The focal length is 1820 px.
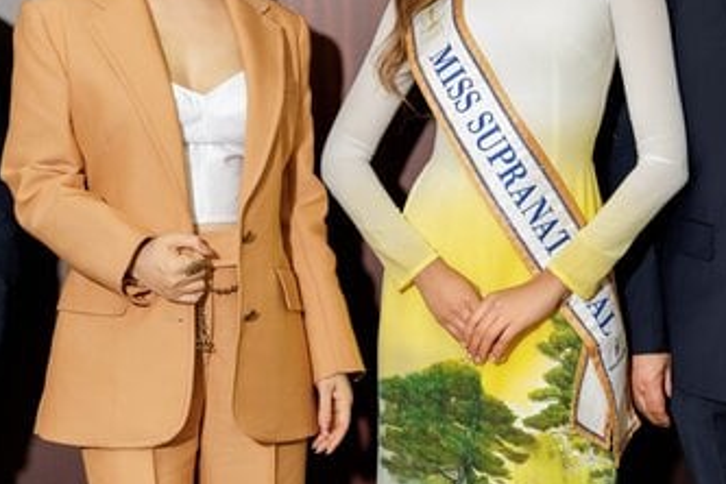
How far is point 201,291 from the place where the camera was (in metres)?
2.52

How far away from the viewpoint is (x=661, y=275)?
106 inches

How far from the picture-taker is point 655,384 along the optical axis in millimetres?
2690

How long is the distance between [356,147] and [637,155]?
415 millimetres

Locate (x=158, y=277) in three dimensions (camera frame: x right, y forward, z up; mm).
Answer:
(-280, 2483, -49)

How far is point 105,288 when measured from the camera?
2566 mm

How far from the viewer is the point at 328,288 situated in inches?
106

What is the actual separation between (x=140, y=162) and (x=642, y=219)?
71cm

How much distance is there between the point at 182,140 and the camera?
2.56 m

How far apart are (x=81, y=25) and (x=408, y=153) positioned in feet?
2.62

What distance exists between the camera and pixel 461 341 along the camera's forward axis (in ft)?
8.54

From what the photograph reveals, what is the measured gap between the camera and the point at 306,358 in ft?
8.75

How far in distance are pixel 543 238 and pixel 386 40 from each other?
0.39m

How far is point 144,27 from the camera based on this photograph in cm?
258

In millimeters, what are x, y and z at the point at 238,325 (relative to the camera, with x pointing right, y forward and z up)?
(-176, 2575, -119)

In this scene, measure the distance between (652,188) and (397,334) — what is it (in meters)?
0.43

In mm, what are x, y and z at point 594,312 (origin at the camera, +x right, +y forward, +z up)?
(328, 2599, -100)

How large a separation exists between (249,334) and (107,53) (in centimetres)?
45
